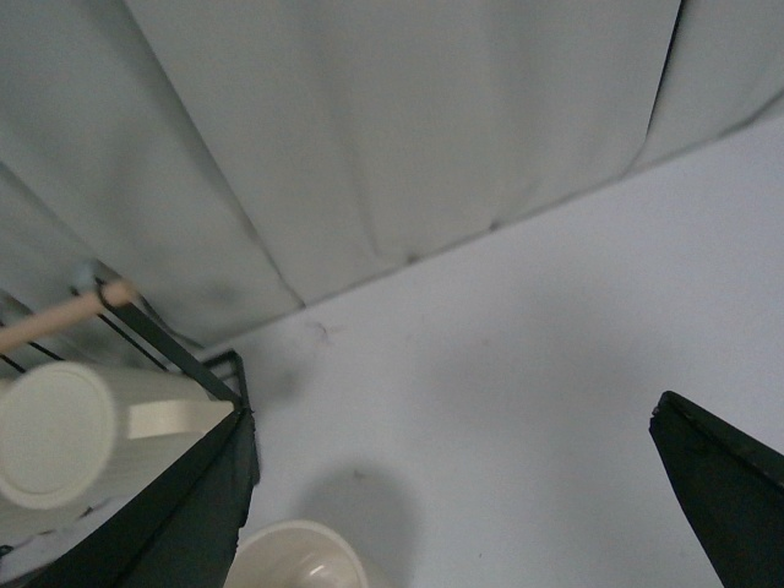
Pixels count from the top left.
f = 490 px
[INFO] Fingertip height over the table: 26.1 cm
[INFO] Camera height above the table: 35.5 cm
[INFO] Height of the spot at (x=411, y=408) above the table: 0.0 cm
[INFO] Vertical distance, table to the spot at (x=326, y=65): 22.6 cm
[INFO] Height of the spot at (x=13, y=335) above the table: 17.5 cm
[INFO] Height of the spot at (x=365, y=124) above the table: 18.0 cm
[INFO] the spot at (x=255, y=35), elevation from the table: 25.6 cm
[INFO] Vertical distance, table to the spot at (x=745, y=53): 11.6 cm
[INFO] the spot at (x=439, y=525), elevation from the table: 0.0 cm
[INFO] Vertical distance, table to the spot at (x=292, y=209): 13.6 cm
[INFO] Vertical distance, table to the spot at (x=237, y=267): 9.7 cm
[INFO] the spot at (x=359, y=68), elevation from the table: 21.7 cm
